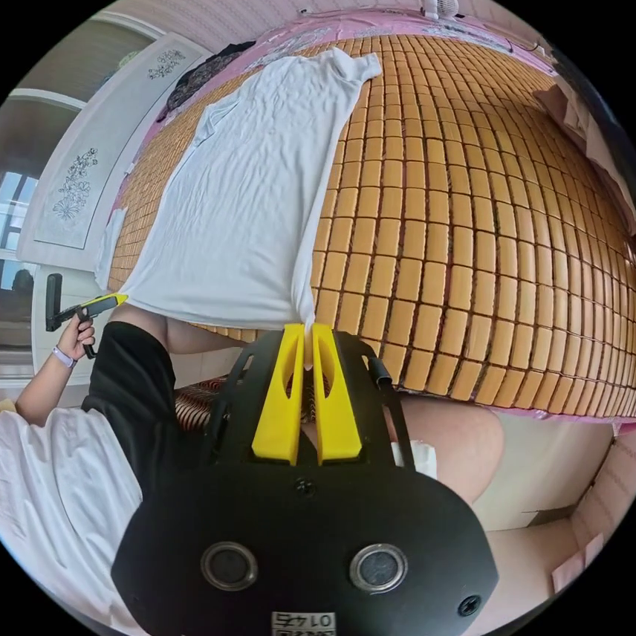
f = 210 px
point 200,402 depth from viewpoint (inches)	14
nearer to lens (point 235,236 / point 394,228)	point 394,228
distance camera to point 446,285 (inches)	7
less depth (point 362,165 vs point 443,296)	point 443,296
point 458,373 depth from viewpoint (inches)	6
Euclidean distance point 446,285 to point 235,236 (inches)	11
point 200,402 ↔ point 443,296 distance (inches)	17
